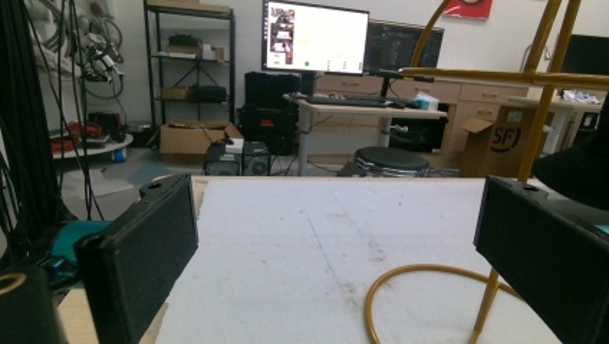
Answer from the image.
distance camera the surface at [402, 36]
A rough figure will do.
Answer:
I'd estimate 192 centimetres.
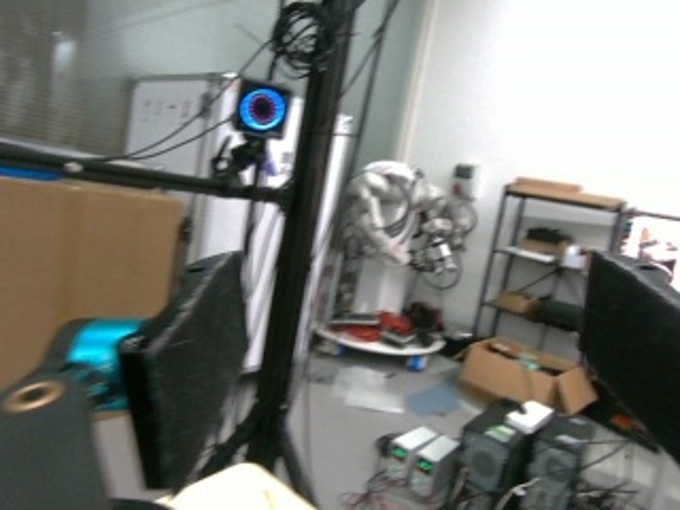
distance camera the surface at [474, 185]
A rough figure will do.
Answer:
I'd estimate 340 centimetres.
